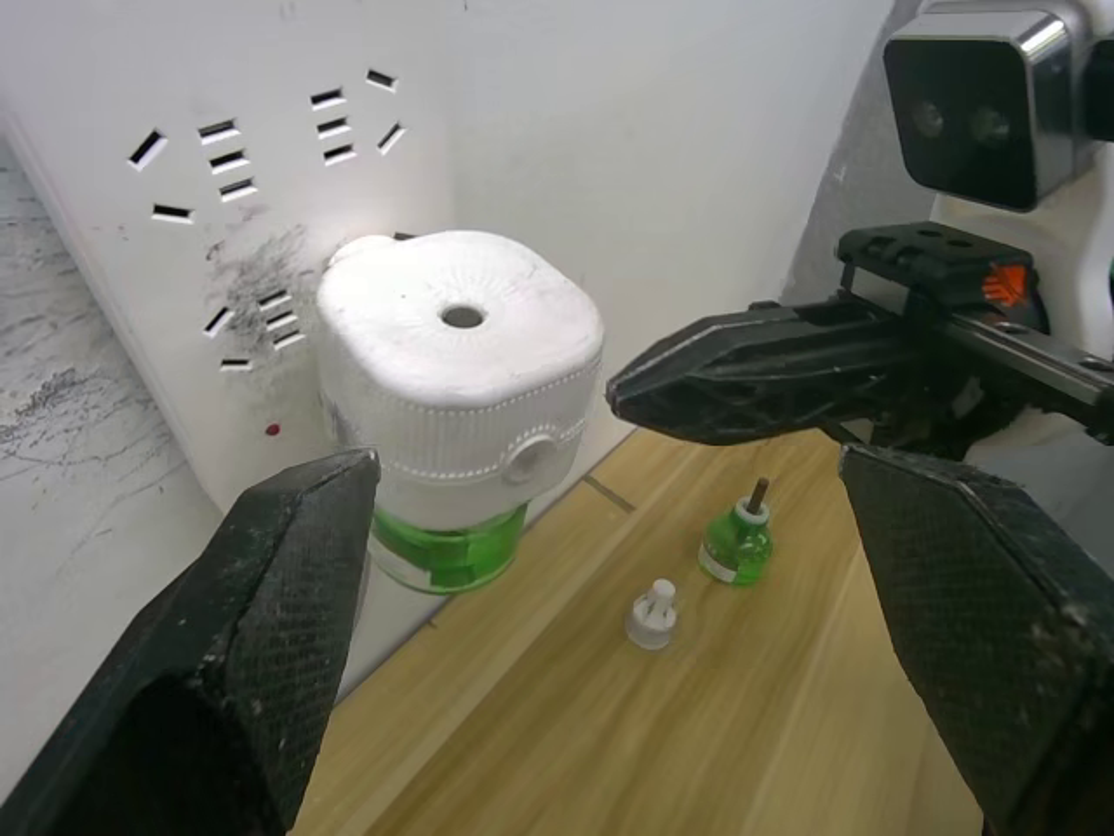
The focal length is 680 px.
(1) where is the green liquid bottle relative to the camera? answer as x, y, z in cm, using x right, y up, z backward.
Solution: [11.5, -8.1, -41.9]
